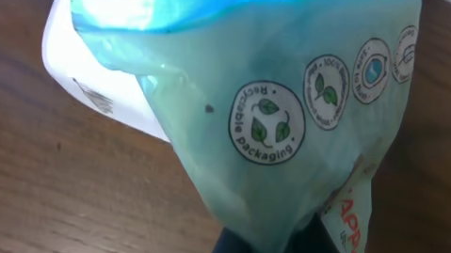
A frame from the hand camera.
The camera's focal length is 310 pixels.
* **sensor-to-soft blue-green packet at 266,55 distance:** 7 cm
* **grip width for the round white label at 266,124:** 2 cm
